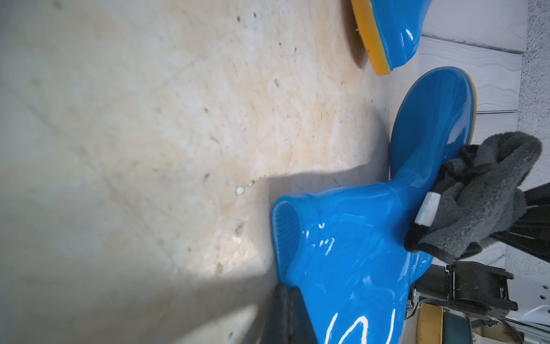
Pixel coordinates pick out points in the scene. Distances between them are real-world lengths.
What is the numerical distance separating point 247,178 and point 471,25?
737mm

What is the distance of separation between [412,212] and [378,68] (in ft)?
0.370

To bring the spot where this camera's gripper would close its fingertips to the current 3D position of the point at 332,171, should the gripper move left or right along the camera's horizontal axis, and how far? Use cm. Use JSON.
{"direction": "right", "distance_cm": 3.7}

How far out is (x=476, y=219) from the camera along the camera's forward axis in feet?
0.445

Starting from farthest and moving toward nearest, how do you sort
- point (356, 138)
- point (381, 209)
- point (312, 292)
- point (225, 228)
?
1. point (356, 138)
2. point (381, 209)
3. point (312, 292)
4. point (225, 228)

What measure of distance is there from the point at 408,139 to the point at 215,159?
226 millimetres

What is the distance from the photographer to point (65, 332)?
41 mm

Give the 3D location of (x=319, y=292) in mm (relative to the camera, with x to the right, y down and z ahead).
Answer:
(22, 57, 103)

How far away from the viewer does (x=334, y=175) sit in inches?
5.45

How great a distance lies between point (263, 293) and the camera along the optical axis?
0.086 metres

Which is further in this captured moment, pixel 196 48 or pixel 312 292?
pixel 312 292

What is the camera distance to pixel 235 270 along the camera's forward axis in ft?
0.243

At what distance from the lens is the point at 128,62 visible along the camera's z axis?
47mm

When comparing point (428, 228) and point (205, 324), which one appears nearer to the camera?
point (205, 324)

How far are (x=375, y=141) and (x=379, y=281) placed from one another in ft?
0.452

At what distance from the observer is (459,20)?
493 millimetres

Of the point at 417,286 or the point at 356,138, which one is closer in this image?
the point at 356,138

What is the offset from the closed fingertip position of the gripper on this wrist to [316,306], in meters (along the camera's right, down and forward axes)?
(0.019, 0.013, 0.007)

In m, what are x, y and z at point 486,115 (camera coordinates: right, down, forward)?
(0.547, -0.159, 0.507)

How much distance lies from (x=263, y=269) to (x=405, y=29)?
6.72 inches

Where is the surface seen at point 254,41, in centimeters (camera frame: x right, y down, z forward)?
(-1.0, -5.2, 7.8)

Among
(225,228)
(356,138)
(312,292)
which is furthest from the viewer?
(356,138)

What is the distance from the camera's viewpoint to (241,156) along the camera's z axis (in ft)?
0.245

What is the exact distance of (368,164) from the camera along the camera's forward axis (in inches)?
8.01

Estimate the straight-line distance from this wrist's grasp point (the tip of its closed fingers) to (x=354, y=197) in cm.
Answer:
6.1

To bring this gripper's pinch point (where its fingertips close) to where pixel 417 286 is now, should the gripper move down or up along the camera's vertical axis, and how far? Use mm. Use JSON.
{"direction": "down", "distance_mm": 156}

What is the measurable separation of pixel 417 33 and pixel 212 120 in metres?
0.164
